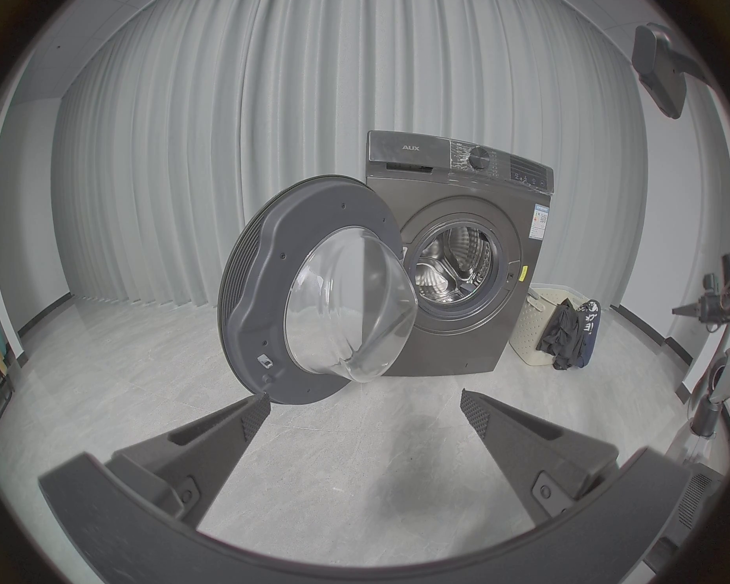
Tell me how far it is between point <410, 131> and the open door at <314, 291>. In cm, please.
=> 100.8cm.
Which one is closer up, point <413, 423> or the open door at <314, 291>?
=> The open door at <314, 291>.
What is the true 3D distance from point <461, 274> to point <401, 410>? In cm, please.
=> 59.7cm.
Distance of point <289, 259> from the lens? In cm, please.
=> 25.7cm.
